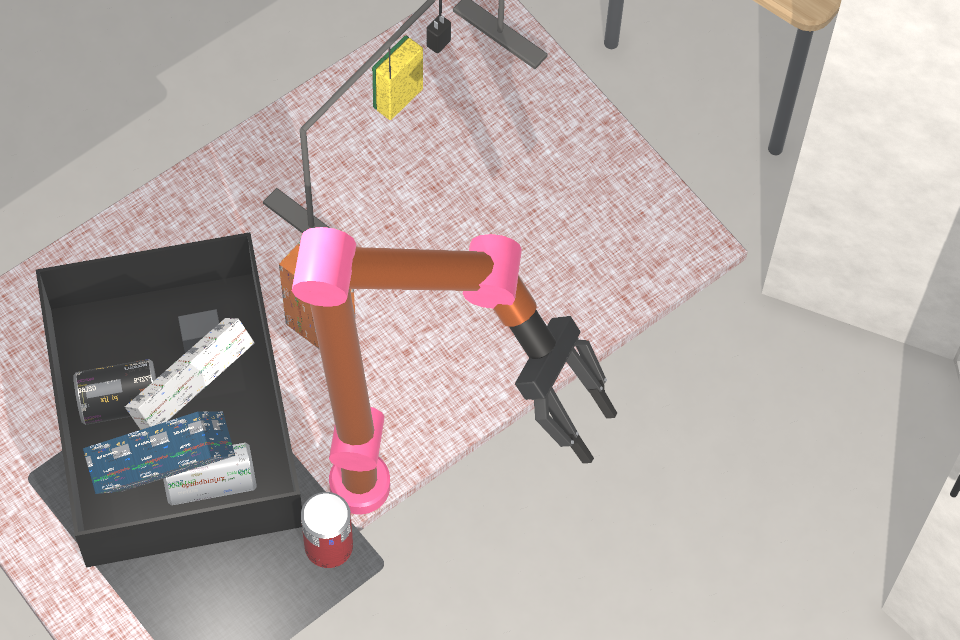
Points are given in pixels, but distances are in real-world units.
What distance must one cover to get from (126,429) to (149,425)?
103 millimetres

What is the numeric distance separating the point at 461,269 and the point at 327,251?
0.211 meters

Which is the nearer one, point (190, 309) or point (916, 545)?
point (190, 309)

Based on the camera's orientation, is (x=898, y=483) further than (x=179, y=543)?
Yes

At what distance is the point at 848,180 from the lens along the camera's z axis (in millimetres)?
4088

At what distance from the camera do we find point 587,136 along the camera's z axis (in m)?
3.686

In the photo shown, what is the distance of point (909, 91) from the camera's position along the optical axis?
3801 mm

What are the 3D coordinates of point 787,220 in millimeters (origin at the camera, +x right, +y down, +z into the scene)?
(528, -171, 4273)

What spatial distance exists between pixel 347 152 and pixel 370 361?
341mm

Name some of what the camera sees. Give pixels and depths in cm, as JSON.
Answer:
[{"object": "can", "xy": [213, 479], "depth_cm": 337.0}]

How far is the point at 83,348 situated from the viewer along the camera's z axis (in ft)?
11.535

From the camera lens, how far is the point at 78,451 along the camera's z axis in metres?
3.447

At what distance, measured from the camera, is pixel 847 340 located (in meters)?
4.501

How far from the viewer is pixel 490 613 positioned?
13.985ft

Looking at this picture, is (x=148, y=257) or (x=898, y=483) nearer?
(x=148, y=257)

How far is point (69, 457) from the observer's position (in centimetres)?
336.4

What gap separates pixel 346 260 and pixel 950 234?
1.592m

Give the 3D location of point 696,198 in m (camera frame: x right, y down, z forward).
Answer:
(0.317, -0.178, 3.644)
